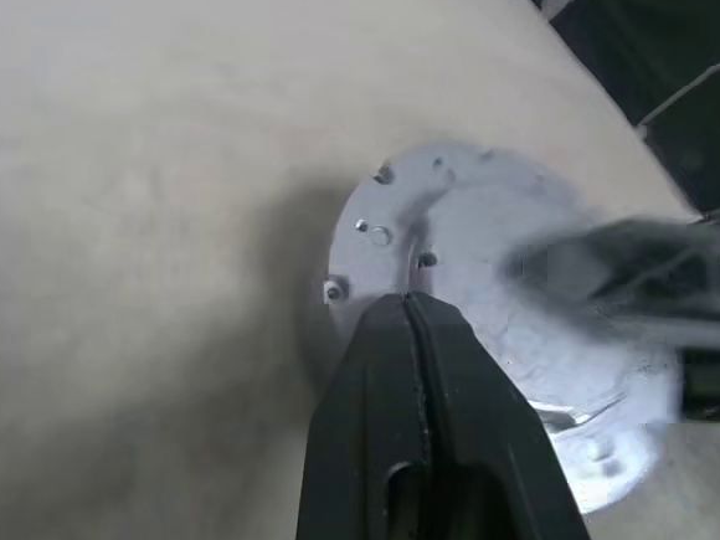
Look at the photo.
Pixel 276,363 appears at a camera distance of 113mm.
The front-to-back separation from pixel 134,487 back to pixel 690,381 is 49mm.
Along the camera's viewing axis, pixel 489,226 is 126mm out.
